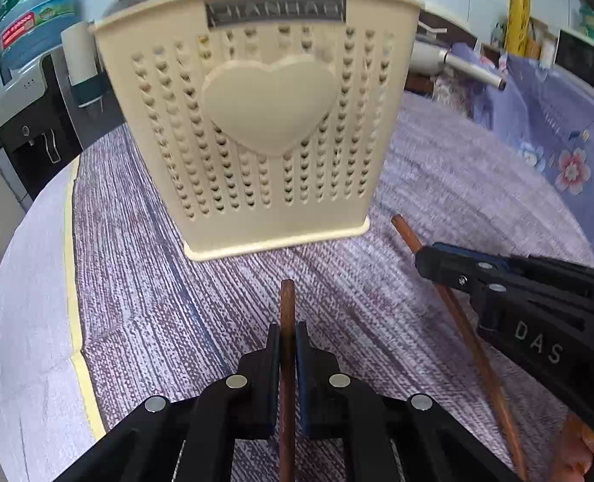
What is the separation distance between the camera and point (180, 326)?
138 millimetres

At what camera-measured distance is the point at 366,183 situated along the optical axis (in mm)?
153

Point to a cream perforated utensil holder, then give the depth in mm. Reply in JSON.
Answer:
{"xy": [269, 146], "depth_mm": 119}

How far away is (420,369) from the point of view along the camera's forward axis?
120 millimetres

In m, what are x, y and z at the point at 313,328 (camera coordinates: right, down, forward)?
(0.009, 0.048, 0.139)

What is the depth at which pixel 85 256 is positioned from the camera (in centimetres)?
17.3

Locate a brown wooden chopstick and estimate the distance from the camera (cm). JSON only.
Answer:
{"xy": [287, 305], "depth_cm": 13.3}

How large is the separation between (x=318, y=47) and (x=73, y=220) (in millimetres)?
272

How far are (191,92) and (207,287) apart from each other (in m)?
0.11

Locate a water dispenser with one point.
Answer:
(28, 116)

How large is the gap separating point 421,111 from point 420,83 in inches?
13.52

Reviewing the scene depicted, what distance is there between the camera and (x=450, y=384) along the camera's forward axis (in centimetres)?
11.3

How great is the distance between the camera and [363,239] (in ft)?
0.60

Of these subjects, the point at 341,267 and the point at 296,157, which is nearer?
the point at 296,157

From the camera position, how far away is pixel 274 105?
0.10m

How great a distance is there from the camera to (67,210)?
0.21 m

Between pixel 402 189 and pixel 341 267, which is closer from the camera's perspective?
pixel 341 267

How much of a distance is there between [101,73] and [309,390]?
755 mm

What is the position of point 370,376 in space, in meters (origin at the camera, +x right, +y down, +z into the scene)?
(0.039, 0.069, 0.120)

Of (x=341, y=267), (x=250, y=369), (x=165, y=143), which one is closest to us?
(x=250, y=369)
